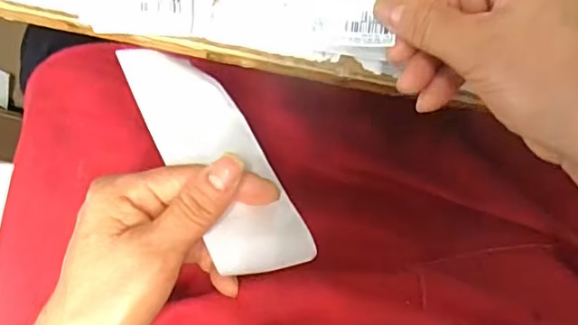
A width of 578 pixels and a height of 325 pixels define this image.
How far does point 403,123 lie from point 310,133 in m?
0.075

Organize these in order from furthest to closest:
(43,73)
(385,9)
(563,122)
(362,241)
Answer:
(43,73) → (362,241) → (385,9) → (563,122)

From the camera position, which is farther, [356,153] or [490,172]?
[356,153]

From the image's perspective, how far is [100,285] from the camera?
240 mm

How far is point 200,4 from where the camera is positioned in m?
0.303

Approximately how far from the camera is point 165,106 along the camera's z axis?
0.984 feet

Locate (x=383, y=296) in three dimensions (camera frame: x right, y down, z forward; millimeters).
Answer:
(52, 73, 297)

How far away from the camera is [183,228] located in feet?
0.817

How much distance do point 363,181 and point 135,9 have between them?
0.207 meters

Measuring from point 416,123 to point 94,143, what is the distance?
0.797 feet

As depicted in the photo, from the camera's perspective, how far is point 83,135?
0.379 metres

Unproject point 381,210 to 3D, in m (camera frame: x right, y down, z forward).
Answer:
(0.067, 0.035, 0.391)

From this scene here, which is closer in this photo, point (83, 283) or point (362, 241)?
point (83, 283)

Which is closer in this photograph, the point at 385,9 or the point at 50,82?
the point at 385,9

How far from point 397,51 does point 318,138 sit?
0.174 metres

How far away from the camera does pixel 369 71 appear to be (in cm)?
31.2

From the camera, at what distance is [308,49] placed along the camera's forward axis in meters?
0.305

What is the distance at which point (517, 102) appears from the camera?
0.230 metres

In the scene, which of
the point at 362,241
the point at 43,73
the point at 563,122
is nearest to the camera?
the point at 563,122

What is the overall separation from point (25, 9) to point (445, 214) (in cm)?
29.1

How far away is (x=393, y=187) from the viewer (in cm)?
40.3

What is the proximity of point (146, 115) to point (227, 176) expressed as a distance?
0.226 feet

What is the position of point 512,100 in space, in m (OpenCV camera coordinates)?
(0.095, -0.026, 0.231)
